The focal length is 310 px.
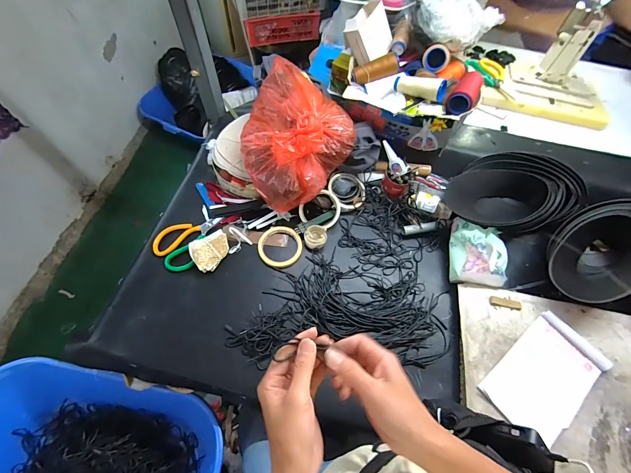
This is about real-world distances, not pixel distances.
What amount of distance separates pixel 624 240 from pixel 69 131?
6.128 feet

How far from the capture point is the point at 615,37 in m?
1.071

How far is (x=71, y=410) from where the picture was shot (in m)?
0.736

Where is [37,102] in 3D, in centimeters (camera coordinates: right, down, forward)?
(-103.9, -50.2, 115.7)

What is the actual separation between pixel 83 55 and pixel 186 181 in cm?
105.5

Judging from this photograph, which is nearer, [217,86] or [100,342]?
[100,342]

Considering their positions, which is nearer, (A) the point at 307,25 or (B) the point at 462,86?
(B) the point at 462,86

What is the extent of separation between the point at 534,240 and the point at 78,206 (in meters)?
1.736

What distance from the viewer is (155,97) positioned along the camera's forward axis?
164.6 centimetres

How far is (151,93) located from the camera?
164.9 cm

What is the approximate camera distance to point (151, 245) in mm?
655

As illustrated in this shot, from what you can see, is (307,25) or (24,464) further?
(307,25)

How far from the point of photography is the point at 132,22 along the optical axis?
146.7 cm

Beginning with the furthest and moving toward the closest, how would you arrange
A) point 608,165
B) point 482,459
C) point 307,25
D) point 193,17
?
point 307,25, point 608,165, point 193,17, point 482,459

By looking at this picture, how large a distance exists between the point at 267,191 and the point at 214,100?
320 mm

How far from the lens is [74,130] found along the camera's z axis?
1325 millimetres

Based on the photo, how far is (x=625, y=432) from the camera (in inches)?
20.51

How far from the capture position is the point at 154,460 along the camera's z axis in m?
0.654

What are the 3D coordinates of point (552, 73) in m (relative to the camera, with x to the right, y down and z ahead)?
(0.633, -0.436, 0.827)

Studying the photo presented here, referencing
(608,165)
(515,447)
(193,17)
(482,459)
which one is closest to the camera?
(482,459)

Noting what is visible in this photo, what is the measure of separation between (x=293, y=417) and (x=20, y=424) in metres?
0.770

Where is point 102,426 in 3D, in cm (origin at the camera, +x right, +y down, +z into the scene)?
(-47.0, 42.0, 68.2)

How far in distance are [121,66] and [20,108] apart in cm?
51.8
